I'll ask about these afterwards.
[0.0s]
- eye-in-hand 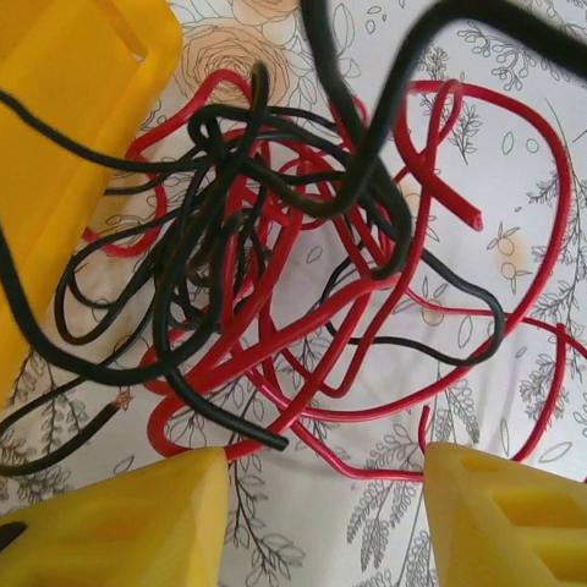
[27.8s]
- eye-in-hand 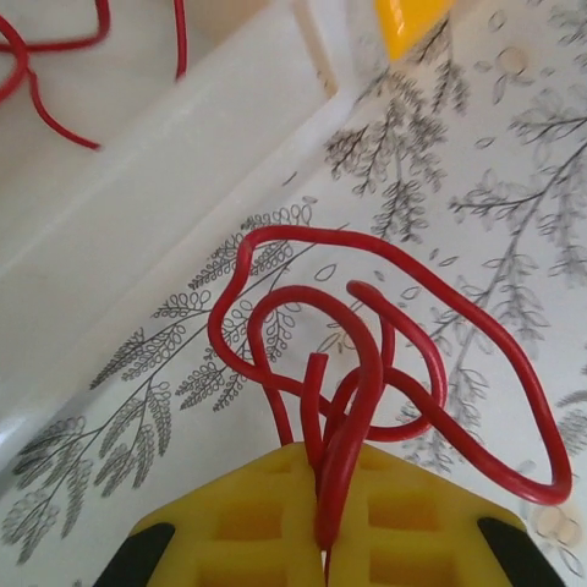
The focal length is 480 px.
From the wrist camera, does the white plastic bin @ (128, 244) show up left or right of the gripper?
left

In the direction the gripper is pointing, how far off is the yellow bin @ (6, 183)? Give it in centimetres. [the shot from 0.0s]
1.8

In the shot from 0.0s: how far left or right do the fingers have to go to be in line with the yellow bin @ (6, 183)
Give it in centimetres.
5.9 left

